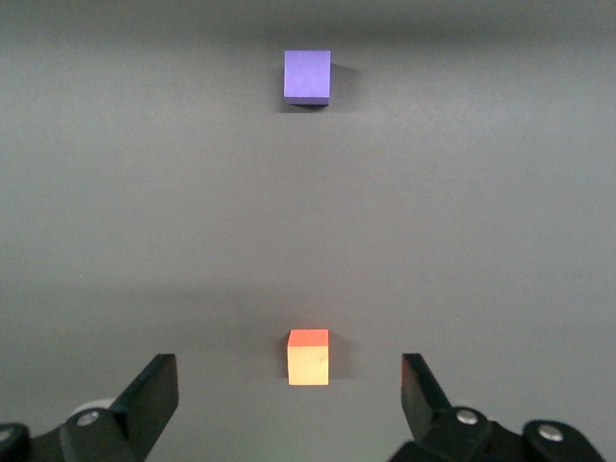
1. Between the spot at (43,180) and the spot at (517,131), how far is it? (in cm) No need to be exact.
74 centimetres.
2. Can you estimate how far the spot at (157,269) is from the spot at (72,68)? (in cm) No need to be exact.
33 centimetres.
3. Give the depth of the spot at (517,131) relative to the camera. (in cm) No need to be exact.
56 centimetres.
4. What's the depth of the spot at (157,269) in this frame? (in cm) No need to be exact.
62 centimetres.
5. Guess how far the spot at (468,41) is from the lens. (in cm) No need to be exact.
55 centimetres.
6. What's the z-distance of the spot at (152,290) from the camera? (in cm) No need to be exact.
63 centimetres.
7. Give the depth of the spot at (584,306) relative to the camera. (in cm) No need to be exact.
60 centimetres.
